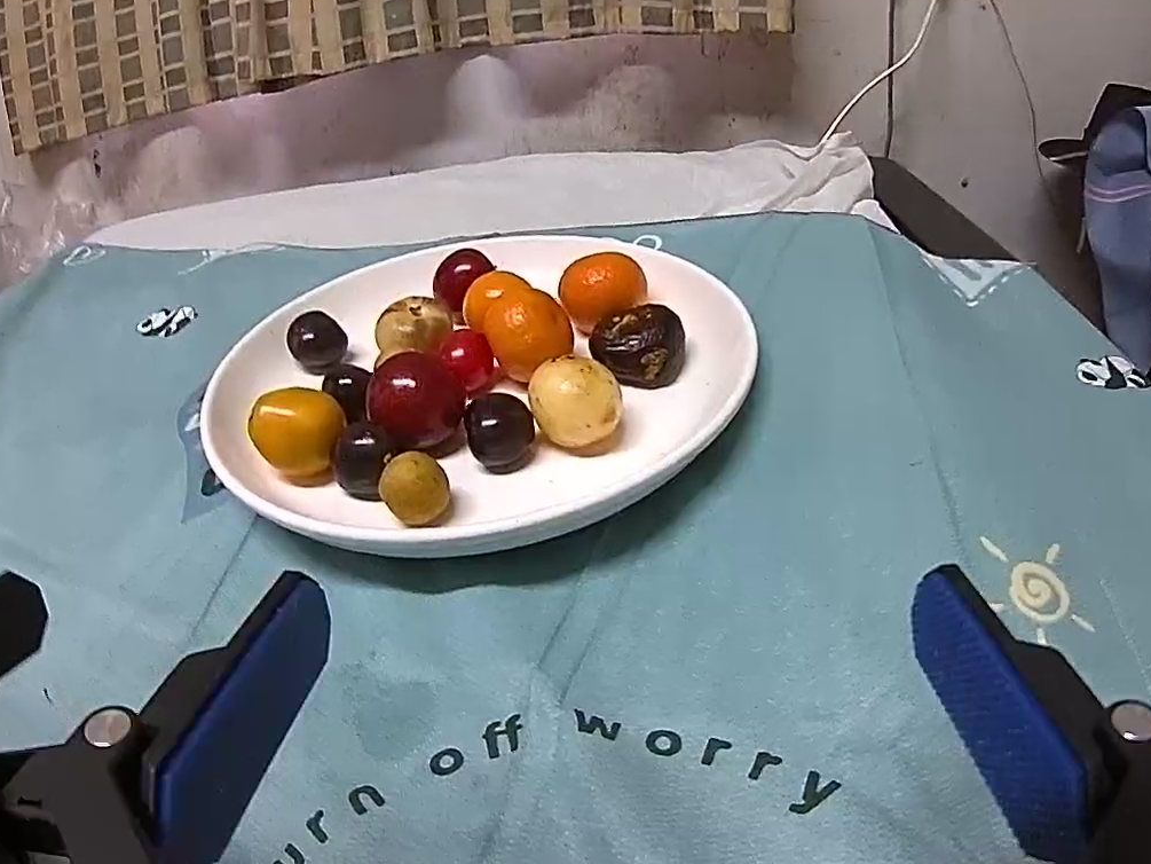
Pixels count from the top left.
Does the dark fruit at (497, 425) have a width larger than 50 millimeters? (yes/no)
no
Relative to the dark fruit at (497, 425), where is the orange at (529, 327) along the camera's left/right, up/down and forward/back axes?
right: 7 millimeters, then up: 41 millimeters, then forward: 43 millimeters
